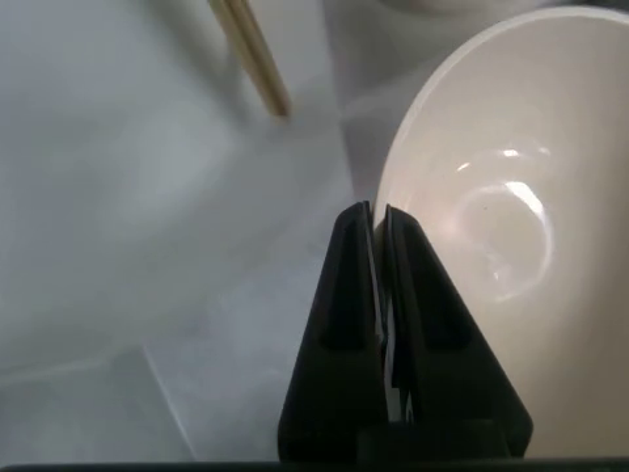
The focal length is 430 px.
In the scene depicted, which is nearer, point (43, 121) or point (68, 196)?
point (43, 121)

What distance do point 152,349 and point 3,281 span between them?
520mm

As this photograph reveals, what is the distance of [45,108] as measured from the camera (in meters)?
0.172

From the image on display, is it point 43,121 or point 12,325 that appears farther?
point 12,325

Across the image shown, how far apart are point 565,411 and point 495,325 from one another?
0.120 ft

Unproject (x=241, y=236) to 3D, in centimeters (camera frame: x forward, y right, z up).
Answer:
(47.7, -7.9, -0.1)

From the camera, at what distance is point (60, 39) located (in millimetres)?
149

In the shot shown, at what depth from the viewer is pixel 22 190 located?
0.693 ft

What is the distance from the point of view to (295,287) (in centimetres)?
76.4

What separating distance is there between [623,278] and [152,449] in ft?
2.296

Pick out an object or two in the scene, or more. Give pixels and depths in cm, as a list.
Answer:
- bowl (569, 223): 16.0 cm

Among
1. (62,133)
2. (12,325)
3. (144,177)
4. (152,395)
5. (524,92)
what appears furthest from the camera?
(152,395)

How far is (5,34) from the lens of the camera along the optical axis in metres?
0.137

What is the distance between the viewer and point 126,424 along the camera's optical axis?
0.638 metres

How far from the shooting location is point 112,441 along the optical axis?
594 millimetres

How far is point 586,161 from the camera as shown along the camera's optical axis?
153 mm

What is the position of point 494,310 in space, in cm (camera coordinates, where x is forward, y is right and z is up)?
(16.1, 7.0, -2.9)

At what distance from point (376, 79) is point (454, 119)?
24.7cm
